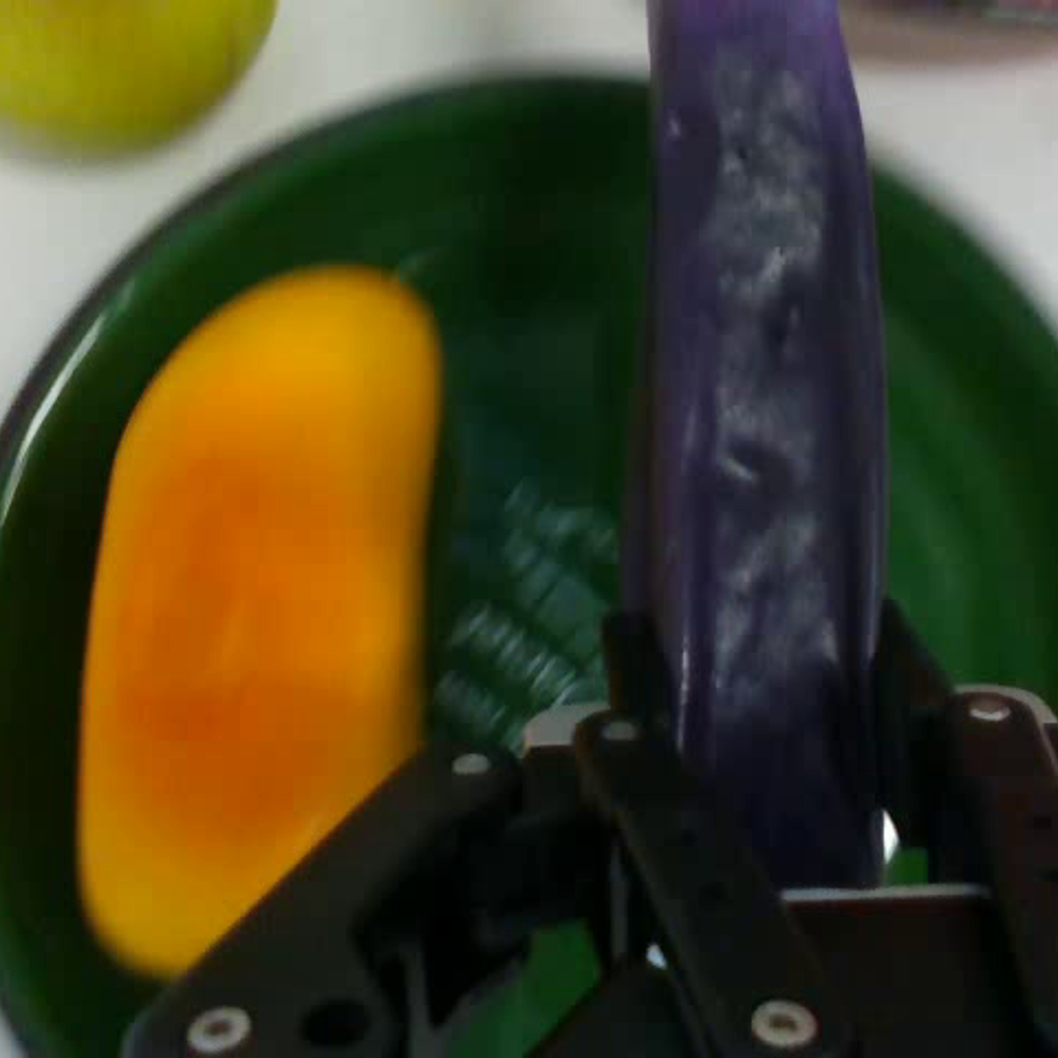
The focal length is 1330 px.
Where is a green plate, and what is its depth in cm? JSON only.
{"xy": [499, 192], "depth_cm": 25.9}
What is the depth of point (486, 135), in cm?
25.2
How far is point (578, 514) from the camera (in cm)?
26.5
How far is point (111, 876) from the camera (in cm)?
22.2
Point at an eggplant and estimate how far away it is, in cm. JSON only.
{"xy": [752, 519], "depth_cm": 18.2}
